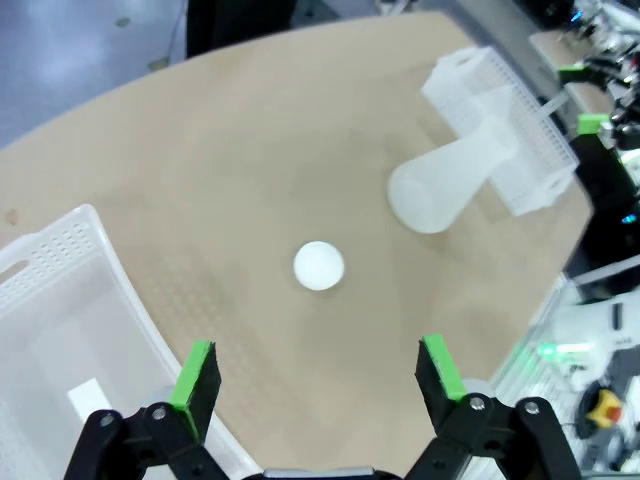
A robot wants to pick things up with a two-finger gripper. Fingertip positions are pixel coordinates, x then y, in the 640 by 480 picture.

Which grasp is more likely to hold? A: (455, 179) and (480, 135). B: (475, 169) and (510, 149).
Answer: B

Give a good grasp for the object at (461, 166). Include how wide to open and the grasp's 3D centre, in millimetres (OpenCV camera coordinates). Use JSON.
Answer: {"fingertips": [[458, 128], [506, 172]], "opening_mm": 73, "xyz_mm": [178, -103, 355]}

